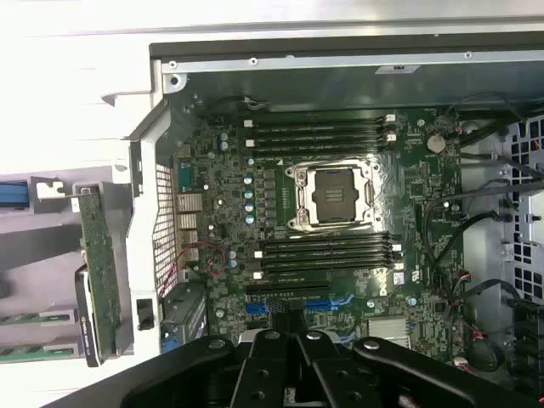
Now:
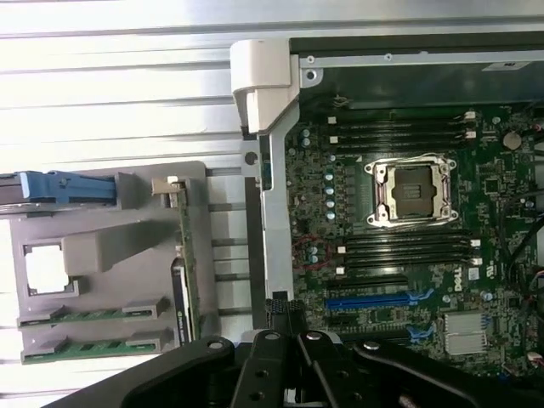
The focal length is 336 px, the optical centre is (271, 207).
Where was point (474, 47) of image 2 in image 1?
[341, 50]
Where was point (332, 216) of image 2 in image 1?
[251, 220]
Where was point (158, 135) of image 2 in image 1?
[81, 139]
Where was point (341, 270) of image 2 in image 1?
[258, 275]
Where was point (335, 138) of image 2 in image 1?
[251, 142]
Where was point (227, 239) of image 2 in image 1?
hidden
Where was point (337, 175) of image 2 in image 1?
[258, 179]
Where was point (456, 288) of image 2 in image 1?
[381, 293]
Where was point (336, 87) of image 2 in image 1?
[227, 91]
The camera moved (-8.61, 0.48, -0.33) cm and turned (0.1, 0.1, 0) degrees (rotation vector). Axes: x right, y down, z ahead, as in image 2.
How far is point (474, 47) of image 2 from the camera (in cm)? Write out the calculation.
In image 1: (341, 50)
Lens distortion: small
With the camera's turn undone = (341, 50) rotated by (-0.1, -0.1, 0) degrees = (340, 51)
Shift in x = 340 - 474 = -134 px
Pixels from centre = 340 - 271 = 69 px
Depth = (focal length × move right - pixels from centre × move ahead) / shift = (336 × (-8.61) - 69 × (-0.33)) / (-134) = (-2892.96 - (-22.77)) / (-134) = -2870.19 / (-134) = 21.4 cm
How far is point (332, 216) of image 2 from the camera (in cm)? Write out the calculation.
In image 1: (251, 220)
Lens distortion: small
With the camera's turn undone = (251, 220) rotated by (-0.1, -0.1, 0) degrees = (250, 221)
Shift in x = 250 - 332 = -82 px
Pixels from centre = 250 - 271 = -21 px
Depth = (focal length × move right - pixels from centre × move ahead) / shift = (336 × (-8.61) - (-21) × (-0.33)) / (-82) = (-2892.96 - 6.93) / (-82) = -2899.89 / (-82) = 35.4 cm
